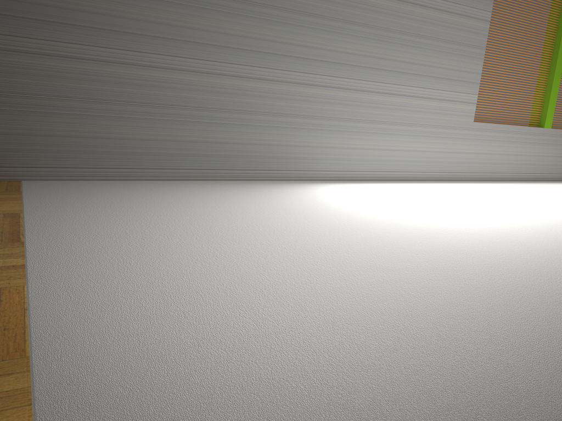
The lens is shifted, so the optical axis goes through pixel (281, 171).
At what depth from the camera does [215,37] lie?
3.79 m

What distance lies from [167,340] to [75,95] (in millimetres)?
2435

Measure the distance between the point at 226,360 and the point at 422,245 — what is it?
5.49 ft

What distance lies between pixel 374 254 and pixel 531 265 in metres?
0.87

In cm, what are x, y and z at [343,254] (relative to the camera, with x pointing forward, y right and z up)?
(248, 32, -42)

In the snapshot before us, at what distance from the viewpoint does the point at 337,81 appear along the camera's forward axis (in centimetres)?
440

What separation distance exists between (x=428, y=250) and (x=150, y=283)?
5.08 ft

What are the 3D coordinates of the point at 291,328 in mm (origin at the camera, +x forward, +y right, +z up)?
(1646, 34, -533)

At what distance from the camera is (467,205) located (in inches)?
160

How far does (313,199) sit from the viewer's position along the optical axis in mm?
3705

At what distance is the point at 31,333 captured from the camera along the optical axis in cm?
145

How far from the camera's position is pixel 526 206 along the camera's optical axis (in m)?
4.28

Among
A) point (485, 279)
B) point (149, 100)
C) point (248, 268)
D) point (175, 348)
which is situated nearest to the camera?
point (175, 348)

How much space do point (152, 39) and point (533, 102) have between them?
481 centimetres

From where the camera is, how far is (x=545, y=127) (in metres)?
5.96

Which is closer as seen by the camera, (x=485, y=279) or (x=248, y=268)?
(x=248, y=268)

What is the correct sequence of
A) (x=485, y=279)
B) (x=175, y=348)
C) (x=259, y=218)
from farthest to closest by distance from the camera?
(x=259, y=218)
(x=485, y=279)
(x=175, y=348)

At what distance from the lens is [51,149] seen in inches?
134

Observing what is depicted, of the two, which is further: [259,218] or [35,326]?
[259,218]

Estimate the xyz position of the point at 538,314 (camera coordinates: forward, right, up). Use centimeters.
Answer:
(198, 105, -58)

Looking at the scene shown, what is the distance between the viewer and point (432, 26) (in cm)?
480

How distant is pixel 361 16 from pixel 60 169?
2.85 metres
